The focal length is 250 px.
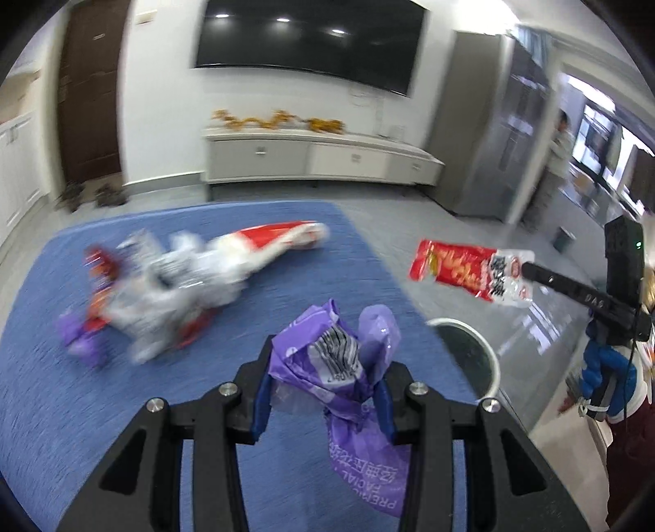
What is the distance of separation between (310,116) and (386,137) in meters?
0.692

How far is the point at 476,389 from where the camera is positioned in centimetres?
50.2

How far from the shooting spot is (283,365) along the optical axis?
0.298 feet

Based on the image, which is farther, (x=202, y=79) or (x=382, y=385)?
(x=202, y=79)

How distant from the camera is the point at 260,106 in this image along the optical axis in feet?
4.319

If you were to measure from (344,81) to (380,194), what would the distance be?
92.9 cm

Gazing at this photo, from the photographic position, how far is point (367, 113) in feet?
5.286

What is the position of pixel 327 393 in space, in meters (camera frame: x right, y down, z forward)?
(0.001, 0.045, 0.089)

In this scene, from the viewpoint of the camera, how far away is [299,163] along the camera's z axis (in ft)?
4.733

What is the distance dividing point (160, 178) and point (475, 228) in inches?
96.73

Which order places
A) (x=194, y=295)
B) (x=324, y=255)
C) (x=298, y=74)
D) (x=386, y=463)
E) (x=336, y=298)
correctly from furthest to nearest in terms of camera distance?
1. (x=298, y=74)
2. (x=324, y=255)
3. (x=336, y=298)
4. (x=194, y=295)
5. (x=386, y=463)

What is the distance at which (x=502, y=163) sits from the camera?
1.642 metres

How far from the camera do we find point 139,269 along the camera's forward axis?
0.202 m

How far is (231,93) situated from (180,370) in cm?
163.7

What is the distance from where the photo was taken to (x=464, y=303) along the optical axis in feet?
3.507

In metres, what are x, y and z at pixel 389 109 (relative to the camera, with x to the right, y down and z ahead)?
(0.525, -1.336, 1.633)

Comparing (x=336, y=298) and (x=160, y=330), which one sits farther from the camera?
(x=336, y=298)

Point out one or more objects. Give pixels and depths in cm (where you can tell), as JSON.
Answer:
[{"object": "round white-rimmed trash bin", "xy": [491, 360], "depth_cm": 50.7}, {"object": "dark wall-mounted screen", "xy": [311, 41]}, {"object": "blue mat", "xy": [49, 393]}, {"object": "white low cabinet", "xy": [311, 158], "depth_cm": 144.7}, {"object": "red snack packet", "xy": [455, 268]}, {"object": "brown door", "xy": [88, 94]}]
